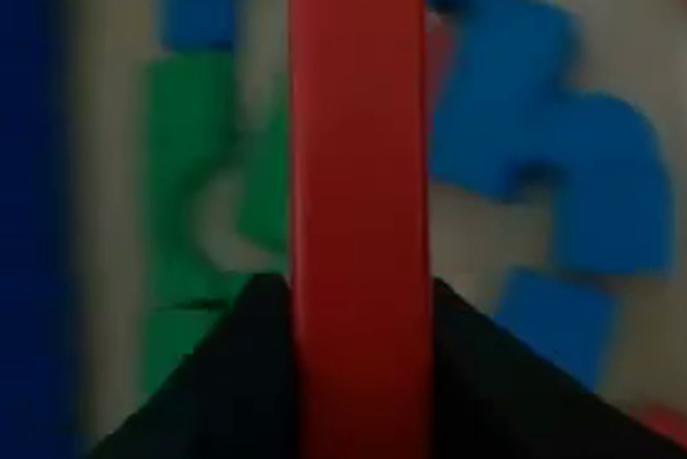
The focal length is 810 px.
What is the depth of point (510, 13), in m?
0.25
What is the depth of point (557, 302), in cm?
23.8
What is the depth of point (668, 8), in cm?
25.4
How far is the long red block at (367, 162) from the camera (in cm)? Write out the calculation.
Real size ~ 1.4 cm
Opposite edges: (292, 164), (425, 161)
Size in the image = sqrt((425 - 292)**2 + (164 - 161)**2) = 133 px
Distance from the camera = focal length * real size / size in the image = 810 * 1.4 / 133 = 8.5 cm
